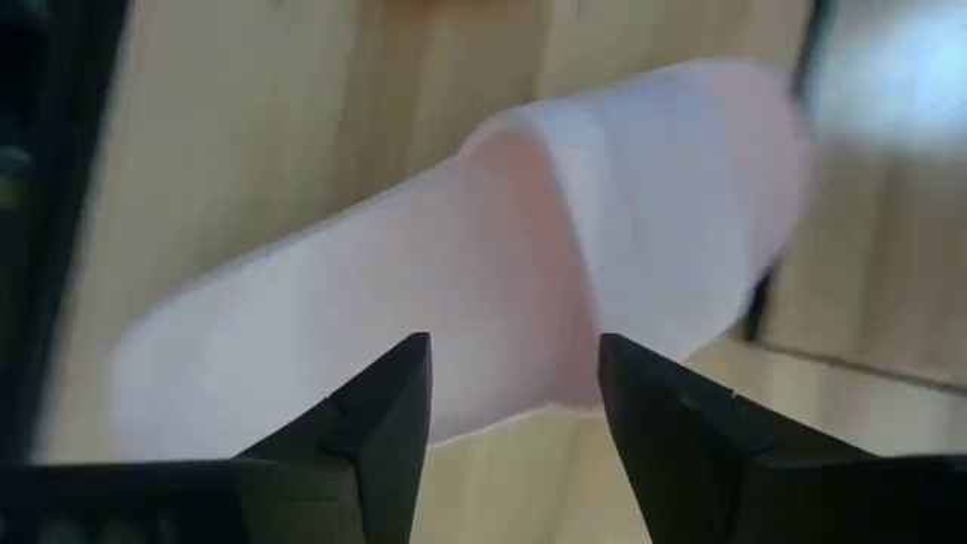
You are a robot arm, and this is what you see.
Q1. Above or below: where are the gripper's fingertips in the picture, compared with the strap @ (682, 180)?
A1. Below

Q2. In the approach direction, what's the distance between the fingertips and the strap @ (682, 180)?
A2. 8.4 centimeters

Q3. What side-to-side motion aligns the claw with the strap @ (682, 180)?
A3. Right 6.2 centimeters

